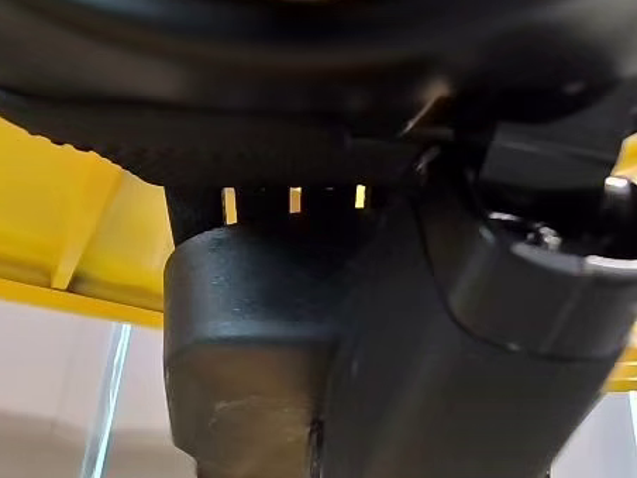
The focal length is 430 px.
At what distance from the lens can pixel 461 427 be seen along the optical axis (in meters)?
0.064

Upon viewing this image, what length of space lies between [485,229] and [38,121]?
0.203 ft

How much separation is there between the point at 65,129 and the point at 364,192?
0.051 metres

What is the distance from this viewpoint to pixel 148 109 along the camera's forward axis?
0.061m

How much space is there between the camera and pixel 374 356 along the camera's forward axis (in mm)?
69

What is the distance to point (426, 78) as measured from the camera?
2.25 inches

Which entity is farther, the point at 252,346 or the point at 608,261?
the point at 252,346

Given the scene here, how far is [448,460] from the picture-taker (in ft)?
0.221

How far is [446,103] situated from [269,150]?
2.5 cm

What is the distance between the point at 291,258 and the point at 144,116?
0.038 metres

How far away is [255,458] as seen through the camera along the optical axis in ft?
0.326

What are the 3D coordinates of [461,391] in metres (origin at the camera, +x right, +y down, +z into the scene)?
(0.020, 0.022, 0.061)

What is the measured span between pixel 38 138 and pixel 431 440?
15.2 cm

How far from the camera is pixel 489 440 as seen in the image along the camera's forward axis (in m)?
0.065

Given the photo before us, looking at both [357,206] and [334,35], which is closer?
[334,35]

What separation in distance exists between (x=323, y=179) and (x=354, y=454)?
0.157ft

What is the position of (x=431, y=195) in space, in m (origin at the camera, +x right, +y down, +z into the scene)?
(0.016, -0.006, 0.063)

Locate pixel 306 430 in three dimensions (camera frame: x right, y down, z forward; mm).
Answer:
(-3, 42, 90)

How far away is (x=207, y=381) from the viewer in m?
0.082

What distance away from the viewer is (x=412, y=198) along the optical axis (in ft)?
0.218

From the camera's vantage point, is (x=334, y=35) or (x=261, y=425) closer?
(x=334, y=35)
